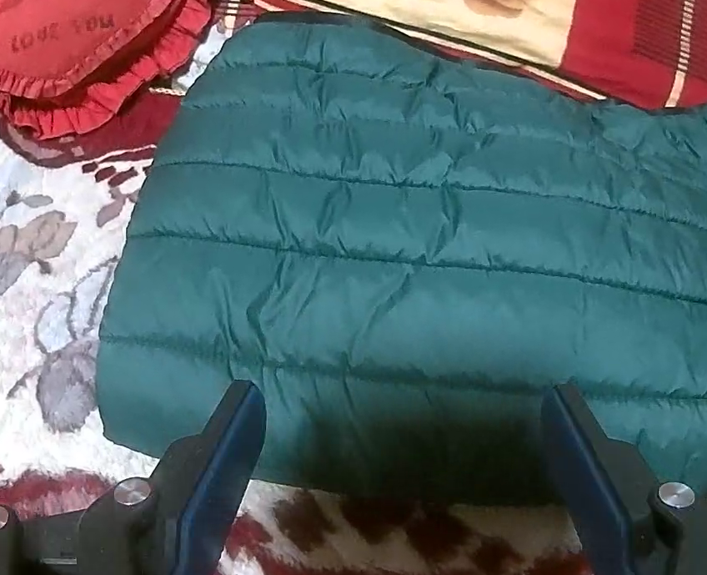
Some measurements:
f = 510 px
### What's the front-to-back distance from the spot at (x=388, y=413) to the spot at (x=547, y=112), relative to the camera? Report lengths in mm.
Around 72 mm.

### What's the front-to-back distance from the spot at (x=594, y=203) to the spot at (x=198, y=120), relative to the camera? Report lengths in mm.
Around 45 mm.

### Give the 3D distance separating the spot at (x=437, y=200) and the spot at (x=594, y=203). Report lengths in mm.
Around 69 mm.

### Depth of the spot at (x=242, y=326) from the viewer? Report lengths in mm.
Around 190 mm.

### Estimate how far from the lens the spot at (x=437, y=200) is. Report lengths in mm.
Around 205 mm.

